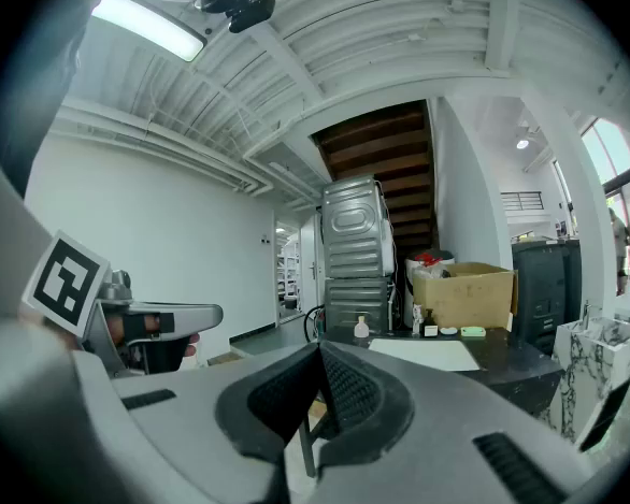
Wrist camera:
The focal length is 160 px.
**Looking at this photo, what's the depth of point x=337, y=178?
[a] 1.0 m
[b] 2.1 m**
b

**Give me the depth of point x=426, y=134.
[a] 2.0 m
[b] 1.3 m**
b

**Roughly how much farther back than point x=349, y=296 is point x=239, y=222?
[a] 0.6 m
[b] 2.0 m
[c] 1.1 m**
c

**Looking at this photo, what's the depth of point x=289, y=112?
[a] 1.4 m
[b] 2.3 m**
a

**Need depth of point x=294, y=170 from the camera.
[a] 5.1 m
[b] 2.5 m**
b

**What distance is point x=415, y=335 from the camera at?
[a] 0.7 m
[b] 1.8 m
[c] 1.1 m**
a

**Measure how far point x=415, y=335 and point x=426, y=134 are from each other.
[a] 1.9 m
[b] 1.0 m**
a

